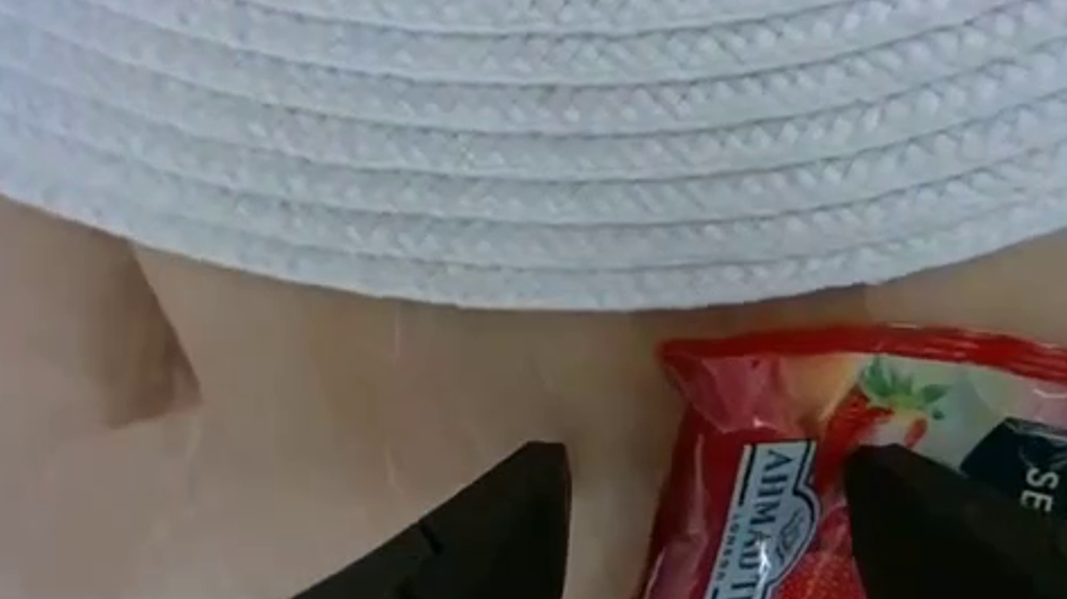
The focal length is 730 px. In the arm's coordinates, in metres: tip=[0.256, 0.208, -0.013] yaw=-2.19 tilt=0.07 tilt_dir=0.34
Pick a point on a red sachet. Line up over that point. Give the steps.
Red sachet: pixel (817, 597)
Where the gripper would land: (710, 457)
Error right in the image ≈ 0.015 m
Error up in the image ≈ -0.013 m
Image right, in the arm's axes = (cos(yaw), sin(yaw)) = (cos(-2.19), sin(-2.19)) = (-0.580, -0.814)
Image up, in the arm's axes = (-sin(yaw), cos(yaw)) = (0.814, -0.580)
Move = error right · image right + error up · image up = 0.015 · (-0.580, -0.814) + (-0.013) · (0.814, -0.580) = (-0.019, -0.005) m
New position = tip + move = (0.256, 0.208) + (-0.019, -0.005) = (0.237, 0.203) m
Distance to move = √((-0.019)² + (-0.005)²) = 0.01965 m
Already lined up (within 0.02 m)? 0.01965 < 0.02, so yes
